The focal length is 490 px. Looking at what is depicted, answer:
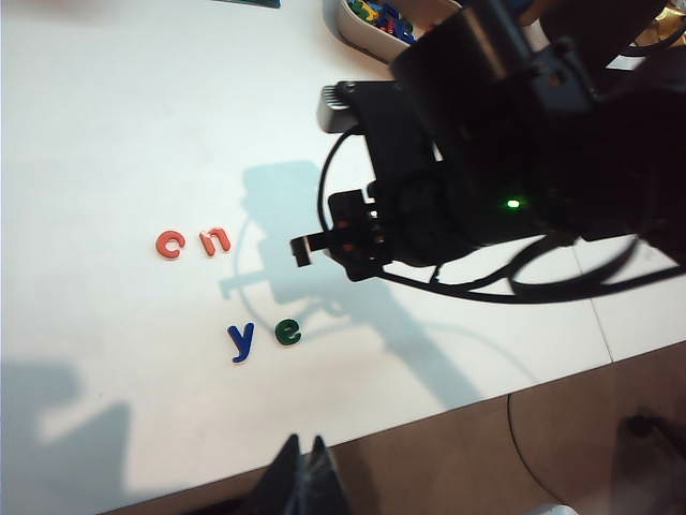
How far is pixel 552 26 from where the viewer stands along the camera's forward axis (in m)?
0.775

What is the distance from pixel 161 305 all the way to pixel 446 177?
27.2 centimetres

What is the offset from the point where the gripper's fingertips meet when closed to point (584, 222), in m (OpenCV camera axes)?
(0.105, -0.053, 0.106)

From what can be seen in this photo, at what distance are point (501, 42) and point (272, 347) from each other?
0.320 m

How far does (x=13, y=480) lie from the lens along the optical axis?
334mm

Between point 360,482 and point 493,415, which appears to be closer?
point 360,482

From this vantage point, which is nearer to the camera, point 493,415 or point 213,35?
point 213,35

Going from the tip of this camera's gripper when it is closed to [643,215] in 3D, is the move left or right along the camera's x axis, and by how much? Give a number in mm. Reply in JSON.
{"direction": "right", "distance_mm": 118}

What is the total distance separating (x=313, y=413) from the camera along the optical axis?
0.436 meters

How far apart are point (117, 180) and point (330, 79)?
0.267 m

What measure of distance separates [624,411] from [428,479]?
2.588ft

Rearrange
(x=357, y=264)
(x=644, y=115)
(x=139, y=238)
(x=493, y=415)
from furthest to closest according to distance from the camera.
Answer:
(x=493, y=415), (x=139, y=238), (x=357, y=264), (x=644, y=115)

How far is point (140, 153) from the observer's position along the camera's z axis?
1.459ft

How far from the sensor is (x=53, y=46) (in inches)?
17.38

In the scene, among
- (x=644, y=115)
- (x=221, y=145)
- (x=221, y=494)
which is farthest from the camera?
(x=221, y=145)

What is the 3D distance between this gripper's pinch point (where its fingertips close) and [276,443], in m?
0.346

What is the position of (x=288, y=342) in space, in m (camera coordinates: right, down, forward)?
(-0.058, 0.077, 0.444)

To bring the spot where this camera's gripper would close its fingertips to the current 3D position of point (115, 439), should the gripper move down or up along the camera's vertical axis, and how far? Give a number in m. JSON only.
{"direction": "down", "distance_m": 0.098}

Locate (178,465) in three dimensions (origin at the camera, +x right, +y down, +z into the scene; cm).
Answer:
(-13.5, 16.0, 38.0)

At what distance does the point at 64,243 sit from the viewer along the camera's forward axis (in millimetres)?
395

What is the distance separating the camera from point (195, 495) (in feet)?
1.243

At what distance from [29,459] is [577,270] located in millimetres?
615

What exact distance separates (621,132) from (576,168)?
2.1 cm

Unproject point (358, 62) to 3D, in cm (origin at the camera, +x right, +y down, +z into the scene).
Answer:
(0.8, -23.9, 59.4)

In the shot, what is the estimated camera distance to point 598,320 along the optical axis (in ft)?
2.068

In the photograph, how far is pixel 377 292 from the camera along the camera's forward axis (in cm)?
50.4

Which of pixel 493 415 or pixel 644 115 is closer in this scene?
pixel 644 115
